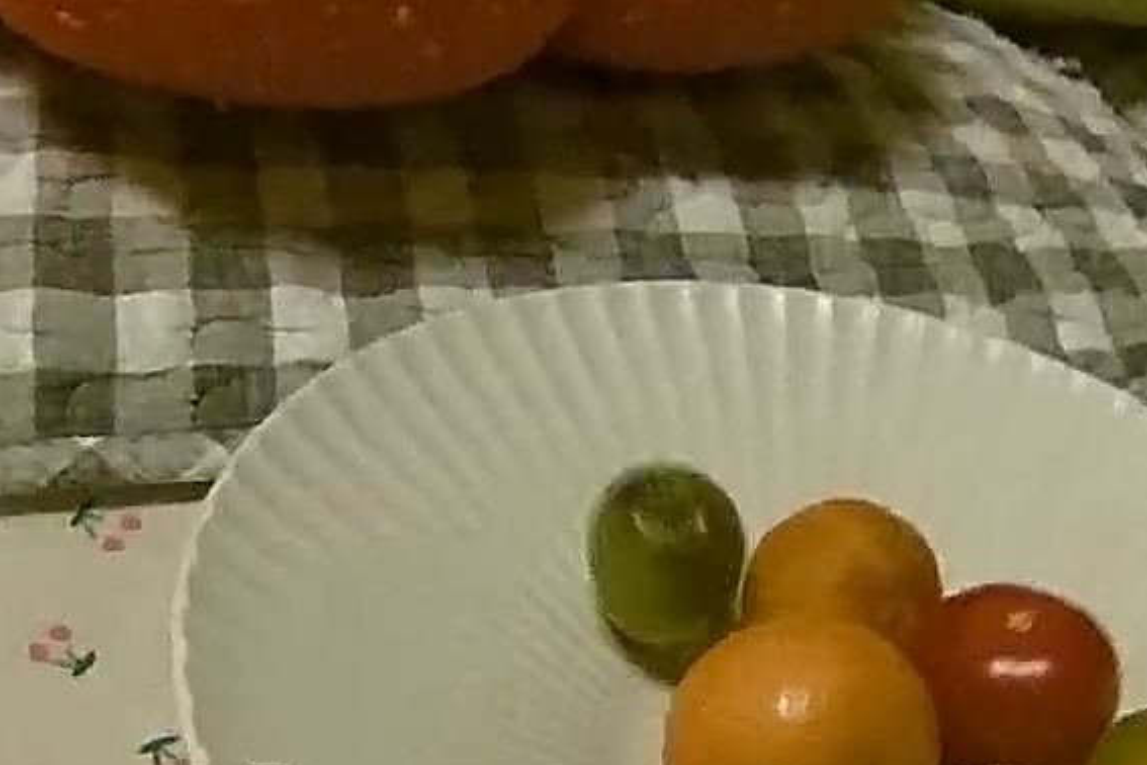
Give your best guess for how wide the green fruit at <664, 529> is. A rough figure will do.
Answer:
roughly 26 mm
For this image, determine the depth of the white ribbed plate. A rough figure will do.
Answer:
roughly 241 mm
